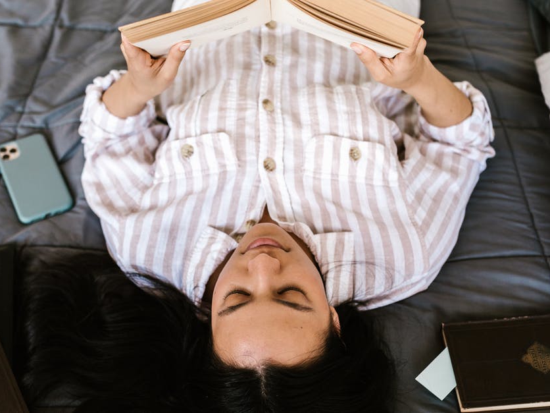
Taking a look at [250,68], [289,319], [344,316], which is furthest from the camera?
[250,68]

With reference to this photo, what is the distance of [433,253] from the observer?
3.26 ft

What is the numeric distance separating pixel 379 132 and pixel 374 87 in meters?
0.15

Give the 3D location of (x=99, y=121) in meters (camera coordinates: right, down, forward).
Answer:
(-0.36, -0.18, 1.08)

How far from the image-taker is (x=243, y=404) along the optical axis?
2.69 ft

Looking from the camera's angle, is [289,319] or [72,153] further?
[72,153]

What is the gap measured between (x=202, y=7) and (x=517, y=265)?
2.51 feet

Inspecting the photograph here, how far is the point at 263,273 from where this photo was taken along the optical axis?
81cm

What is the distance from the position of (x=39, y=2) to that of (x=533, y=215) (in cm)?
131

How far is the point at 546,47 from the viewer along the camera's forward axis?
1.31 metres

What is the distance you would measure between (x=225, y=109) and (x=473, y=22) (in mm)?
740

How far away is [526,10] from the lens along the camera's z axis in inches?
54.1

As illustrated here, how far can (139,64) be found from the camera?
90 centimetres

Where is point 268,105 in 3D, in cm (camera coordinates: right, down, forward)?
(-1, -21, 108)

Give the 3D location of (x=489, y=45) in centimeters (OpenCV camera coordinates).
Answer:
(54, -41, 132)

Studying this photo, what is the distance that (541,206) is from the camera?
43.2 inches

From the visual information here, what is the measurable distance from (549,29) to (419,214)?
70 centimetres

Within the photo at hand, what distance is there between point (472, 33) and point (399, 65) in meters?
0.60

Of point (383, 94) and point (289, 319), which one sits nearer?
point (289, 319)

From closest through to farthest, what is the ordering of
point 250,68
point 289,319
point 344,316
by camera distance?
point 289,319
point 344,316
point 250,68

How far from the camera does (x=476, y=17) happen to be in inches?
53.9

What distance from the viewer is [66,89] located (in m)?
1.25
